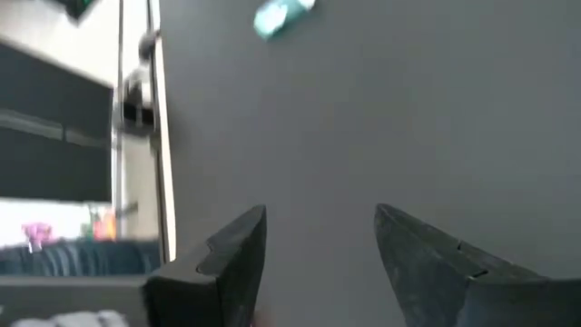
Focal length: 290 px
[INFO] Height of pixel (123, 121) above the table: 4.8 centimeters
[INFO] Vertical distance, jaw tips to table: 11.8 centimeters
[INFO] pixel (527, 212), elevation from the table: 0.0 centimeters
